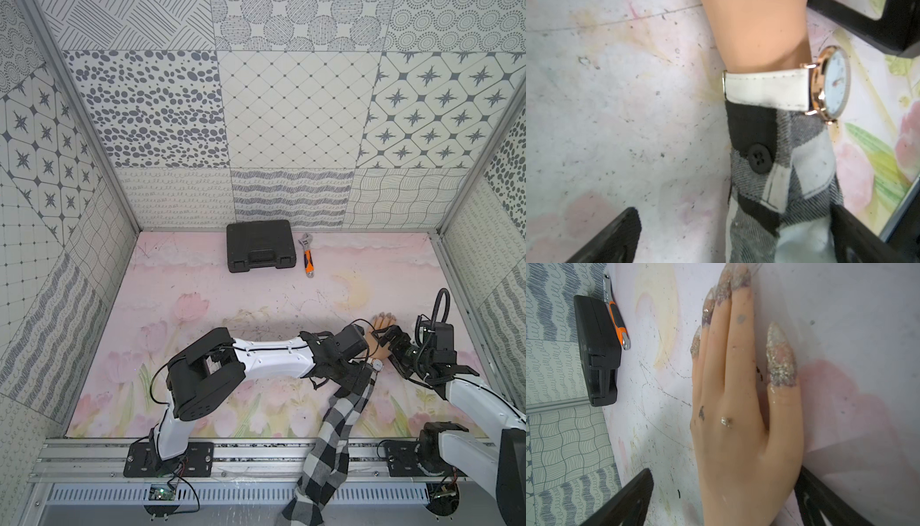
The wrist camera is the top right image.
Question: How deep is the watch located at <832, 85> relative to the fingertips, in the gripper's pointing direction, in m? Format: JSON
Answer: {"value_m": 0.019}

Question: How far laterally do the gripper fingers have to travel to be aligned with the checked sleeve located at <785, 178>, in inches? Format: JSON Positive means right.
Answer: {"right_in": 0.9}

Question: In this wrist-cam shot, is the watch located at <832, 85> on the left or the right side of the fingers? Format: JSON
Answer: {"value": "right"}

